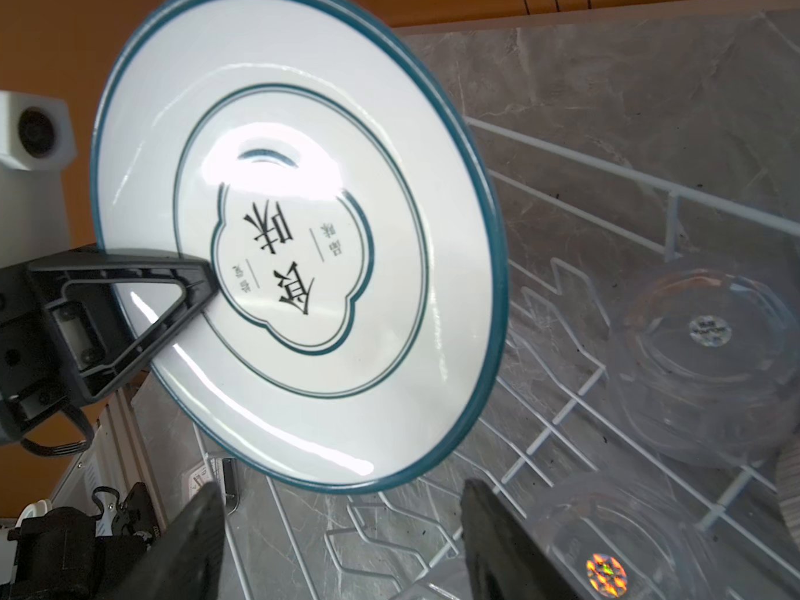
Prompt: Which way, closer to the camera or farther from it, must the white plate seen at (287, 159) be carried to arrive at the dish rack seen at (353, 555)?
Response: farther

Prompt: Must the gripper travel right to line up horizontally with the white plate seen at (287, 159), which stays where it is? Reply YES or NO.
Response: NO

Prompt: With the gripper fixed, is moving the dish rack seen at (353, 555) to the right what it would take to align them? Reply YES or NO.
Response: NO

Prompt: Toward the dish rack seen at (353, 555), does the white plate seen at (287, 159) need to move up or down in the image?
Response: down

